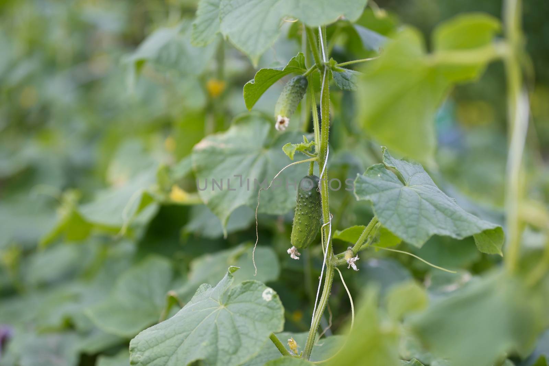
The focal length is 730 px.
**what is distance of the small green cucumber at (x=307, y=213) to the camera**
~24.3 inches

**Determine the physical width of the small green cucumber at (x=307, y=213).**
~0.9 inches

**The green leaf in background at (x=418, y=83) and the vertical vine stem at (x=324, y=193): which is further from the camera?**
the vertical vine stem

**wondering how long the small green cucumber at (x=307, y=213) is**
~2.5 inches

